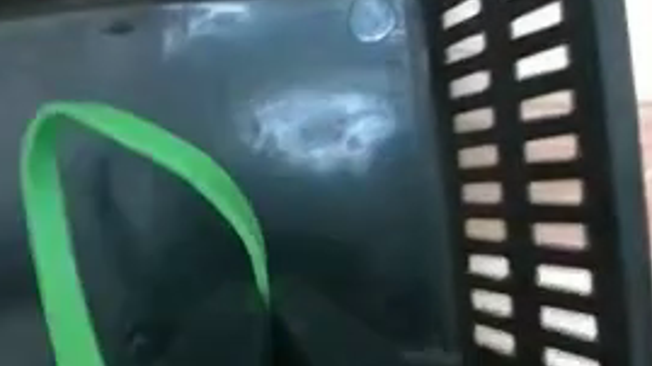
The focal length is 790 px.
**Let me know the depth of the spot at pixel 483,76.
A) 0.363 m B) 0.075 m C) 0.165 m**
C)

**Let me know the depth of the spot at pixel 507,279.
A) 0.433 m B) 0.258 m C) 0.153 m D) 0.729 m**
C)

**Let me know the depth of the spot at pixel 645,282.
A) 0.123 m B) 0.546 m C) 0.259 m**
A)

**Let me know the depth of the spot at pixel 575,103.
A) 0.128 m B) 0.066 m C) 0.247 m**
A)

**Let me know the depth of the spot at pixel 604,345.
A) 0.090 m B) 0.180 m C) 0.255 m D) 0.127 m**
D)

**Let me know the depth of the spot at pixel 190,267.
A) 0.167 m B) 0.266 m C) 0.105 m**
A)

